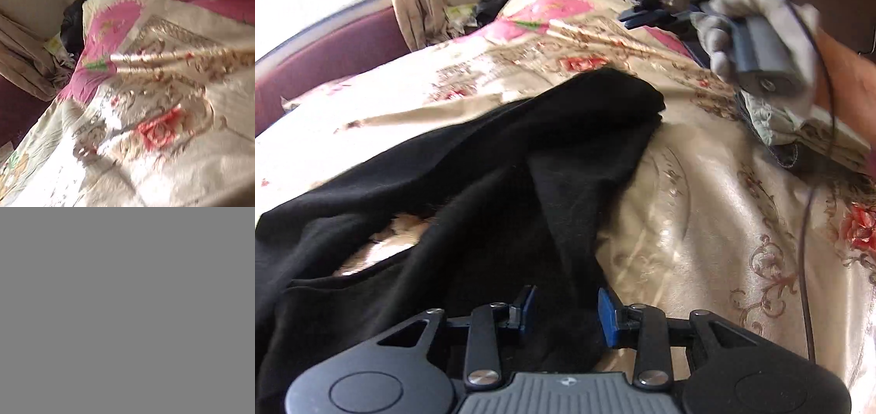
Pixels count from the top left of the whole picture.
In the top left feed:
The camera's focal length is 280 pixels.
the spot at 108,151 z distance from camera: 0.47 metres
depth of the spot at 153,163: 0.37 metres
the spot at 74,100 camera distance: 0.73 metres
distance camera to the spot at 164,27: 0.50 metres
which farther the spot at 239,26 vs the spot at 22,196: The spot at 22,196
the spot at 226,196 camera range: 0.24 metres
